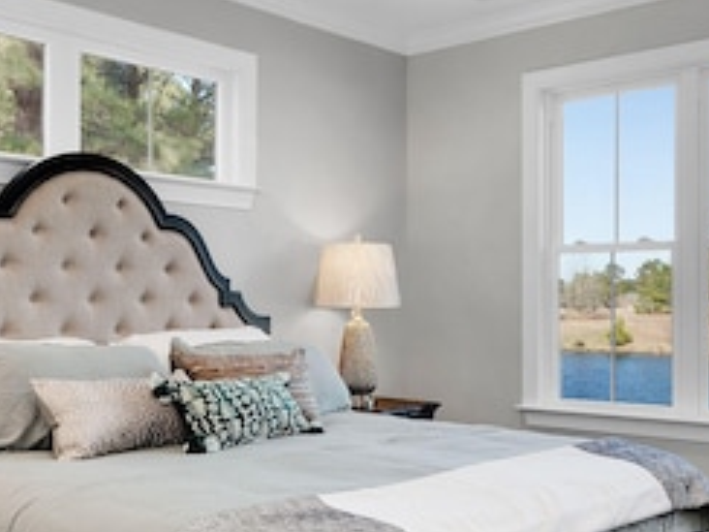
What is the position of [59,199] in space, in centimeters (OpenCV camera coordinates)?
(-113, -25, 365)

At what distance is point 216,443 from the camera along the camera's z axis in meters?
2.94

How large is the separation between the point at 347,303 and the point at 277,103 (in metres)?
1.05

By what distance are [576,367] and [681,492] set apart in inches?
85.1

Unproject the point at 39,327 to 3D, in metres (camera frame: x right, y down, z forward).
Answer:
(-1.18, 0.23, 3.55)

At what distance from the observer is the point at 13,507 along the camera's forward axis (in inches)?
87.6

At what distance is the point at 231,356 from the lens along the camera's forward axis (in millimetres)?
3457

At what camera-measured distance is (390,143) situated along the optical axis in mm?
5418

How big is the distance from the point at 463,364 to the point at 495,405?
292 millimetres

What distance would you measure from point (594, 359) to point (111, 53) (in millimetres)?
2731

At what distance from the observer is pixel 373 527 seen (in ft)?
6.38

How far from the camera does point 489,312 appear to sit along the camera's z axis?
513 cm

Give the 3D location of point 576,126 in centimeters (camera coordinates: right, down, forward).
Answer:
(114, -72, 499)

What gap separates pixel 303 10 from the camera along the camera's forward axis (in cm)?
483

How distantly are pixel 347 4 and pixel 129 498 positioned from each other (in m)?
3.33

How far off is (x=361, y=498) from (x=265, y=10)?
3.12 metres

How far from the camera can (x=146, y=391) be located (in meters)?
3.01

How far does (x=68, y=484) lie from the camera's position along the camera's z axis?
2307mm
